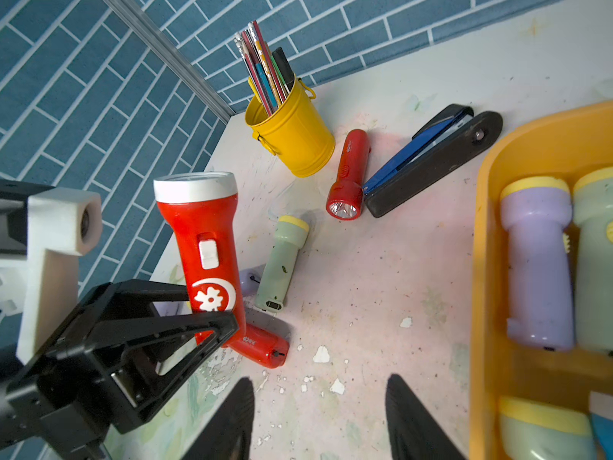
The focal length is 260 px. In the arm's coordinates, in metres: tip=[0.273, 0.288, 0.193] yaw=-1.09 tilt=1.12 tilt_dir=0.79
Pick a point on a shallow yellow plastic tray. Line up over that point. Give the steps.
Shallow yellow plastic tray: at (540, 152)
Spot straight below the gripper: (426, 405)
Offset right in the picture ≈ 0.137 m
Offset up in the picture ≈ 0.164 m
Picture right, in the arm's axes = (cos(yaw), sin(yaw)) = (cos(-1.09), sin(-1.09)) = (0.462, -0.887)
Picture up, in the arm's axes = (-sin(yaw), cos(yaw)) = (0.887, 0.462)
Move = offset right × picture right + offset up × picture up = 0.137 × (0.462, -0.887) + 0.164 × (0.887, 0.462) = (0.209, -0.046) m
New position = tip + move = (0.273, 0.288) + (0.209, -0.046) = (0.482, 0.242) m
Length of the move = √(0.209² + (-0.046)²) = 0.214 m
Already lined up (within 0.02 m)? 0.214 ≥ 0.02, so no
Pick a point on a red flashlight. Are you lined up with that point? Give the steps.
Red flashlight: at (346, 192)
Spot straight below the gripper: (426, 405)
Offset right in the picture ≈ -0.041 m
Offset up in the picture ≈ 0.212 m
Picture right, in the arm's axes = (cos(yaw), sin(yaw)) = (cos(-1.09), sin(-1.09)) = (0.462, -0.887)
Picture up, in the arm's axes = (-sin(yaw), cos(yaw)) = (0.887, 0.462)
Move = offset right × picture right + offset up × picture up = -0.041 × (0.462, -0.887) + 0.212 × (0.887, 0.462) = (0.169, 0.134) m
New position = tip + move = (0.273, 0.288) + (0.169, 0.134) = (0.442, 0.422) m
Length of the move = √(0.169² + 0.134²) = 0.216 m
Lined up (within 0.02 m)? 0.216 ≥ 0.02, so no
